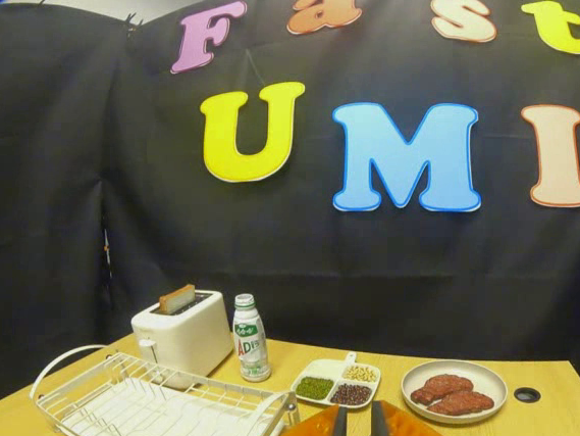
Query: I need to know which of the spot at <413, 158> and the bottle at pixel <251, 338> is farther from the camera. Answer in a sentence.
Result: In terms of distance to the camera, between the spot at <413, 158> and the bottle at pixel <251, 338> the larger belongs to the spot at <413, 158>.
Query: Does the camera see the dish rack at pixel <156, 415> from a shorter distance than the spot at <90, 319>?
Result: Yes
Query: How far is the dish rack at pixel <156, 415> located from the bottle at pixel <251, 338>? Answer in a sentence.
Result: Going straight from the dish rack at pixel <156, 415> to the bottle at pixel <251, 338> covers 9.8 inches.
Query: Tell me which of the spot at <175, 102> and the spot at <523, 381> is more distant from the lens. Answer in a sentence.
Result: Between the spot at <175, 102> and the spot at <523, 381>, the more distant from the lens is the spot at <175, 102>.
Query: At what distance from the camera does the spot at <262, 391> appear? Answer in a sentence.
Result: The estimated depth of the spot at <262, 391> from the camera is 17.5 inches.
